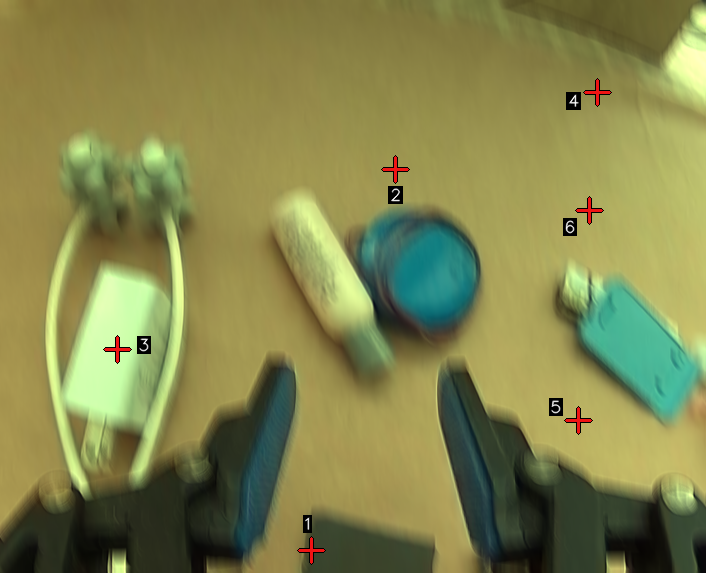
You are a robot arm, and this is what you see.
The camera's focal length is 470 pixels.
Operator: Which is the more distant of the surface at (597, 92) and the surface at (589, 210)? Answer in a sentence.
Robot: Between the surface at (589, 210) and the surface at (597, 92), the one that lies farther from the camera is the surface at (597, 92).
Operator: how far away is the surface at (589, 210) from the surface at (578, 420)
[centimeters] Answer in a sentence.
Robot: As the crow flies, the surface at (578, 420) to the surface at (589, 210) is 11.9 cm.
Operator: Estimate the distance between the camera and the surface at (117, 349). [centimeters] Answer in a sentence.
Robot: The distance between the lens and the surface at (117, 349) is 13.2 cm.
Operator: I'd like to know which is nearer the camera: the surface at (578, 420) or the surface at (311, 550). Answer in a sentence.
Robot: Checking the surface at (578, 420) against the surface at (311, 550), the one with less depth is the surface at (311, 550).
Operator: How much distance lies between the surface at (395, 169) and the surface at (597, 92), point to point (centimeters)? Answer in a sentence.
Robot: Between the surface at (395, 169) and the surface at (597, 92), the distance is 18.9 cm.
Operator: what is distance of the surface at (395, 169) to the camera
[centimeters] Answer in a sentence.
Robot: The surface at (395, 169) has a depth from the camera of 22.0 cm.
